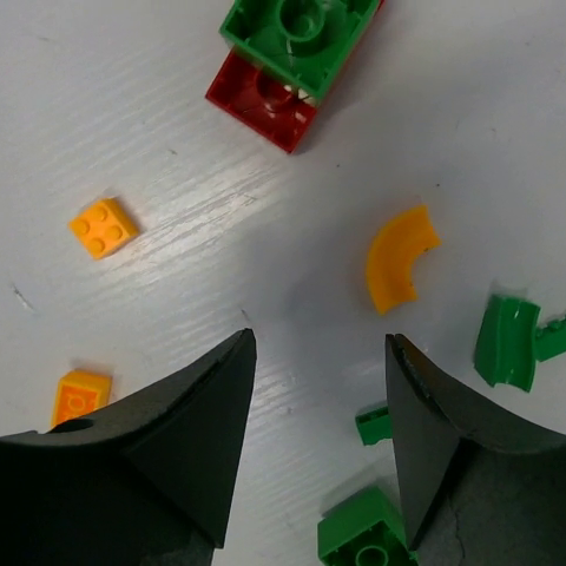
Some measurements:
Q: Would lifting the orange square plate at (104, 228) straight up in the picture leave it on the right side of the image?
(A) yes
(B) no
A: (B)
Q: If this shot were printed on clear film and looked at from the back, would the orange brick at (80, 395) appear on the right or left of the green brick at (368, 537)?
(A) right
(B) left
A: (A)
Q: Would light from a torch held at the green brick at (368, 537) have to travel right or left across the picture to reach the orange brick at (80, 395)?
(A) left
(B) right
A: (A)
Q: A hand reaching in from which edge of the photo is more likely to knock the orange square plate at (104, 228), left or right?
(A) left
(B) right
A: (A)
